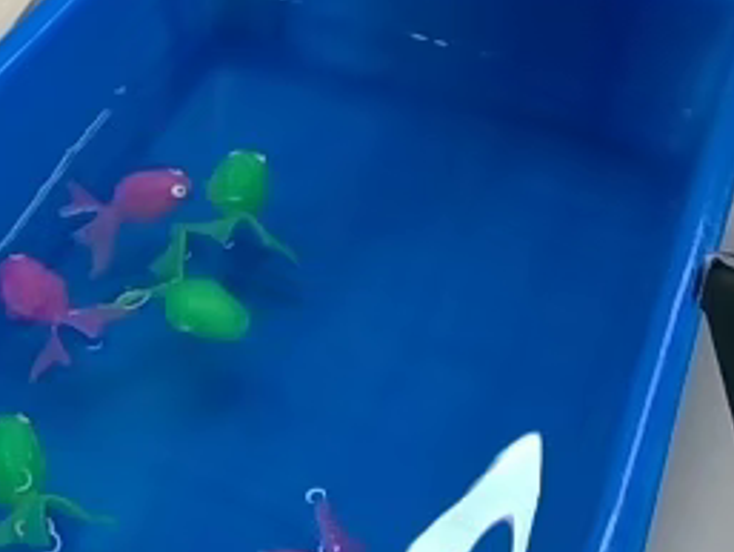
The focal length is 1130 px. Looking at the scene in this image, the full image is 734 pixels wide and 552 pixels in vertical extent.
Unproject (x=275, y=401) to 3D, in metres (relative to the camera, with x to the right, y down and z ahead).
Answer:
(-0.025, 0.033, 0.300)

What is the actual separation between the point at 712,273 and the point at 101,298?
0.783 feet

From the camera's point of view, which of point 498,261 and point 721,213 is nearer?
point 721,213

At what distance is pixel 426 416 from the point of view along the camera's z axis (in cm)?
30.0

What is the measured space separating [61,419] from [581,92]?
0.639ft

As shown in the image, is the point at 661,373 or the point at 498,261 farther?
the point at 498,261

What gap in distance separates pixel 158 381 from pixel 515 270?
112mm

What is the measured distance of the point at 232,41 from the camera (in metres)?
0.39

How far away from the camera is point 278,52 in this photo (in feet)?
1.30

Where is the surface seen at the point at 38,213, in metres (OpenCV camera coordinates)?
(-0.092, -0.018, 0.309)

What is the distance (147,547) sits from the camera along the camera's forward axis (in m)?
0.27

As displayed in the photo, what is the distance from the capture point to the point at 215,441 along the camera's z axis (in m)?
0.29

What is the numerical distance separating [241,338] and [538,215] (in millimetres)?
105

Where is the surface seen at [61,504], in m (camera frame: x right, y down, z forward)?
(-0.074, 0.055, 0.269)

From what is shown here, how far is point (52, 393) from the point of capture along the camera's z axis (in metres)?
0.29

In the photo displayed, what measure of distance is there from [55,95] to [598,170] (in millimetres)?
175

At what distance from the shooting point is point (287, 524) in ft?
0.90

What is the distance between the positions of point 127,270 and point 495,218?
0.378 ft

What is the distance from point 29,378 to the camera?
0.29 metres

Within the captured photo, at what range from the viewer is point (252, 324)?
0.32 meters
